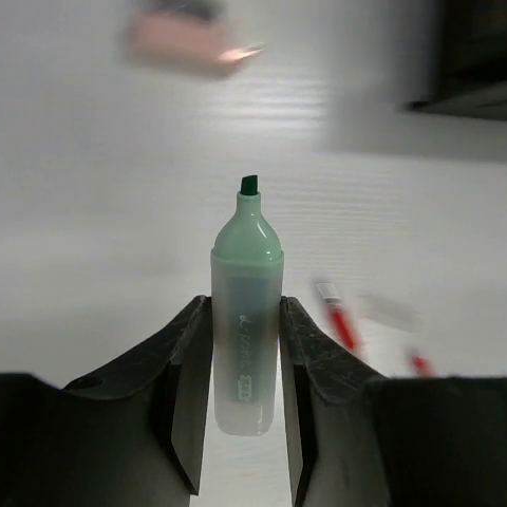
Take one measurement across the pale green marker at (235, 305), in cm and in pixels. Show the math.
True span ≈ 2.2 cm
Endpoints: (212, 305), (278, 305)
Apparent span = 278 - 212 = 66 px
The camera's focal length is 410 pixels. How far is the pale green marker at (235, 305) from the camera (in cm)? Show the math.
Distance from the camera = focal length × true span / apparent span = 410 × 2.2 / 66 = 13.7 cm
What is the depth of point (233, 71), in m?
0.22
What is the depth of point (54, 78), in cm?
20.1
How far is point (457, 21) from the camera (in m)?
0.24
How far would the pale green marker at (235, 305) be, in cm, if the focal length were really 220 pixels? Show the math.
Distance from the camera = focal length × true span / apparent span = 220 × 2.2 / 66 = 7.3 cm
